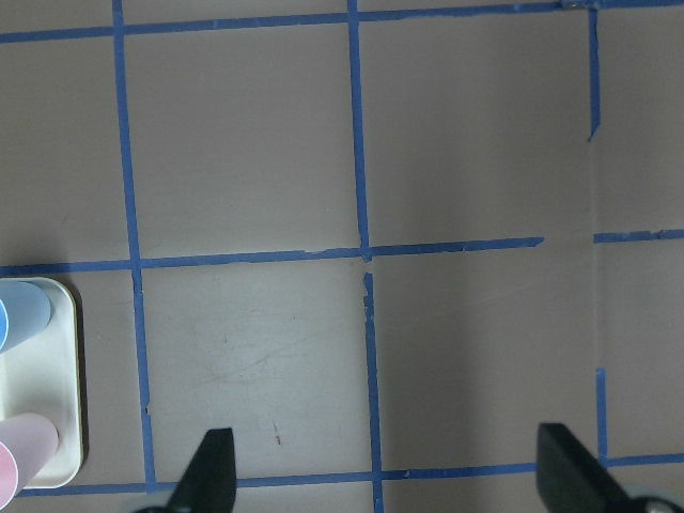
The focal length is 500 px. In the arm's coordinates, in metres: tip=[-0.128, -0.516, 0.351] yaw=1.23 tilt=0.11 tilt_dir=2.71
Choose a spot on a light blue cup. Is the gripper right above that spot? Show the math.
Light blue cup: pixel (25, 304)
Where the gripper would land: (356, 311)
Error right in the image ≈ -0.315 m
Error up in the image ≈ 0.020 m
Image right, in the arm's axes = (cos(yaw), sin(yaw)) = (cos(1.23), sin(1.23)) = (0.334, 0.942)
Image up, in the arm's axes = (-sin(yaw), cos(yaw)) = (-0.942, 0.334)
Move = error right × image right + error up × image up = -0.315 × (0.334, 0.942) + 0.020 × (-0.942, 0.334) = (-0.124, -0.290) m
Goal = tip + move = (-0.128, -0.516) + (-0.124, -0.290) = (-0.252, -0.806) m
Distance to move = √((-0.124)² + (-0.290)²) = 0.315 m
Lined up (within 0.02 m)? 0.315 ≥ 0.02, so no
